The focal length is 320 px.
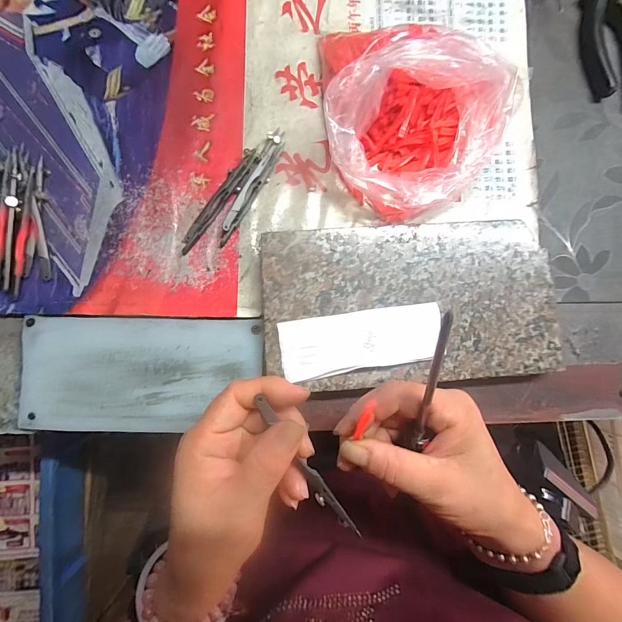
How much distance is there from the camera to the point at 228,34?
30.5cm

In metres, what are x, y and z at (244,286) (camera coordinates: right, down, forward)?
(-0.059, -0.022, 0.283)

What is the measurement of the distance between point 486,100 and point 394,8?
14.4cm

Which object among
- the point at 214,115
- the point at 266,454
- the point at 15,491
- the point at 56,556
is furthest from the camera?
the point at 15,491

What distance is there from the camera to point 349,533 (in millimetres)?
307

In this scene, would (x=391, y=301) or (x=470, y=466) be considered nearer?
(x=470, y=466)

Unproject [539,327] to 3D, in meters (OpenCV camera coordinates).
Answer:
(0.189, 0.014, 0.264)

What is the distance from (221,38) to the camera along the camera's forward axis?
305mm

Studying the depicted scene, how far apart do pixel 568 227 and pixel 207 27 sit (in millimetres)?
392

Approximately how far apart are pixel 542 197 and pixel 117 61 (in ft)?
1.379

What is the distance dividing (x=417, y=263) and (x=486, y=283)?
59mm

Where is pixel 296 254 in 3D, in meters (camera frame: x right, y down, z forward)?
(-0.012, -0.047, 0.265)

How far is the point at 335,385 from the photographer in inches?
10.03

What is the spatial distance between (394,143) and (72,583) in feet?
2.009

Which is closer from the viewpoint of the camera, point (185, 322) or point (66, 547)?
point (185, 322)

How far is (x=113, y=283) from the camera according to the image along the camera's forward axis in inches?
11.01

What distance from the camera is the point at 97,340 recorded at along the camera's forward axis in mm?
268

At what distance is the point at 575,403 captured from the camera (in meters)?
0.282

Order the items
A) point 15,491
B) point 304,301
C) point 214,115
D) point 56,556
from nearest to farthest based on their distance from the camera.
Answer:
point 304,301, point 214,115, point 56,556, point 15,491

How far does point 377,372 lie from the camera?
258 millimetres

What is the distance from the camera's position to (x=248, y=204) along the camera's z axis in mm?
289

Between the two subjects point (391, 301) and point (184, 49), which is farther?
point (184, 49)

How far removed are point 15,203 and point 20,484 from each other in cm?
38.5
